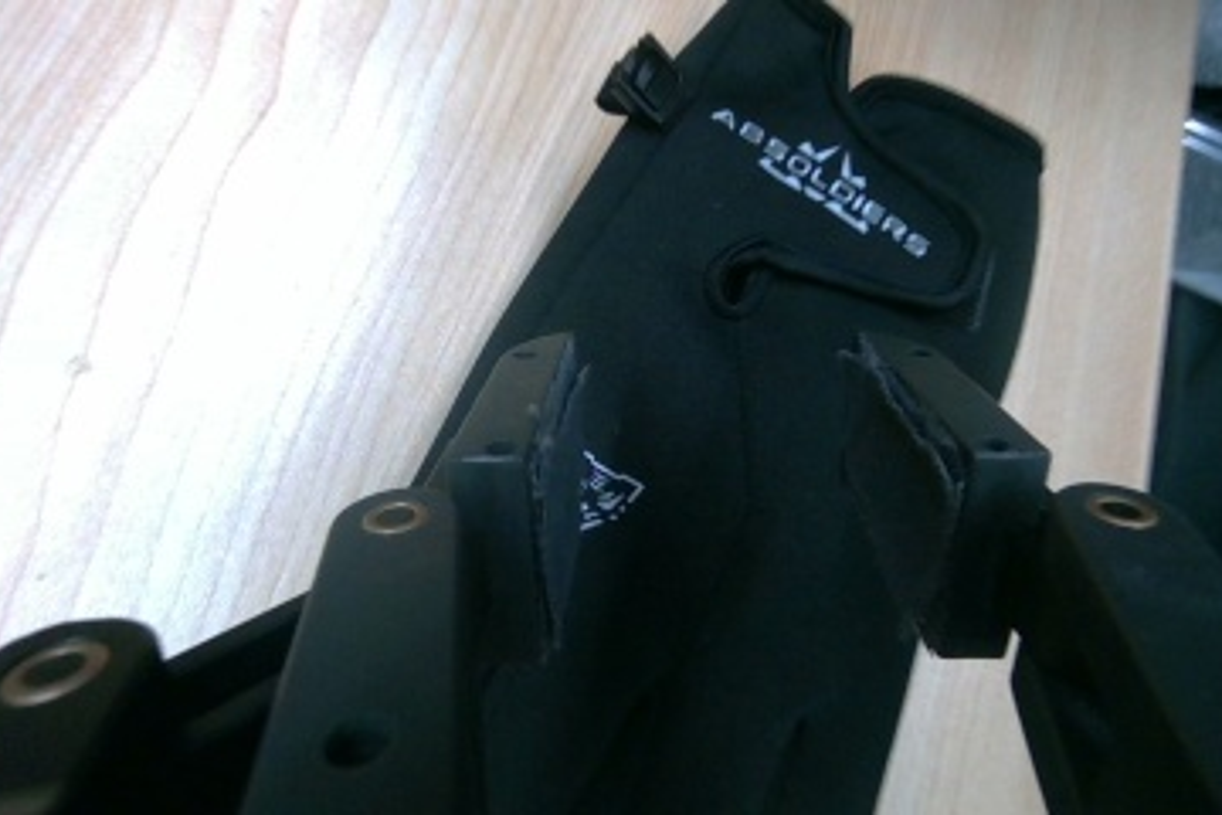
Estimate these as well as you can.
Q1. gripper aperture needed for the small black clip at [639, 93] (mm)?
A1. 15 mm

